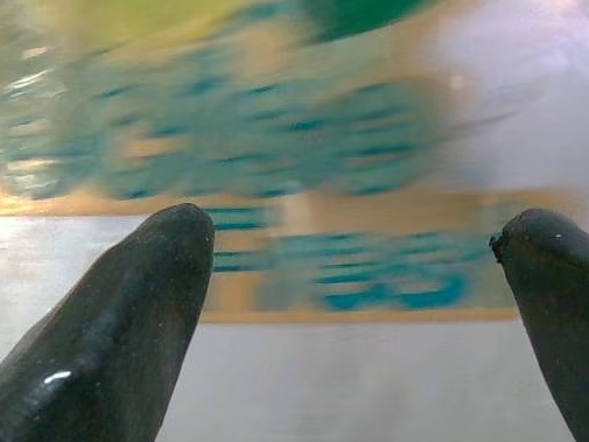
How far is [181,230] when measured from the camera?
8.7 cm

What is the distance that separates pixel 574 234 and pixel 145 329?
7.2 cm

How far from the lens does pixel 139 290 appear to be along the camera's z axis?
0.227 feet

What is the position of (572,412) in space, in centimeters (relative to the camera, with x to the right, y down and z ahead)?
(4.6, 3.2, 7.6)

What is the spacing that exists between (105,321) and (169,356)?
0.066ft

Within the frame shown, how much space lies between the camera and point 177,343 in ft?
0.277

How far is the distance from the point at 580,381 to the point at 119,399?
0.232ft

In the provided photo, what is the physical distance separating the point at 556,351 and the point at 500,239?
28 mm

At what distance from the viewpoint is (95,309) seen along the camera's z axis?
0.211 ft

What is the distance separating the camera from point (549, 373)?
0.084 m

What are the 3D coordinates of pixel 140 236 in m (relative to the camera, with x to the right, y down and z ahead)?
(-0.026, 0.003, 0.084)

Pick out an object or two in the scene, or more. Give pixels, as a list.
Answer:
- blurred sticker (244, 110)

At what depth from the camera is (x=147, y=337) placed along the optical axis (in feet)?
0.232

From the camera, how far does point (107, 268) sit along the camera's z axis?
73 mm

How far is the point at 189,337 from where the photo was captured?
9.4 centimetres
